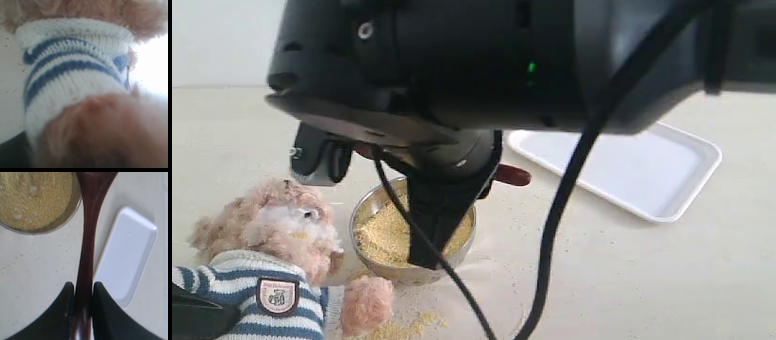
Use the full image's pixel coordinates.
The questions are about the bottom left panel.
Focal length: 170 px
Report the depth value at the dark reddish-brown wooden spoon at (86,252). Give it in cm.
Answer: 10.6 centimeters
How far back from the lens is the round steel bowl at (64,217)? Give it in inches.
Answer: 9.6 inches
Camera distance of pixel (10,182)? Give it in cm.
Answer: 20.5 centimeters
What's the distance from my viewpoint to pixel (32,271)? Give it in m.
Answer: 0.301 meters
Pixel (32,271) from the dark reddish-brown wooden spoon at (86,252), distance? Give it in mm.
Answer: 216 millimeters
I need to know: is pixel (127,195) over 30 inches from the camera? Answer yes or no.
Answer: No
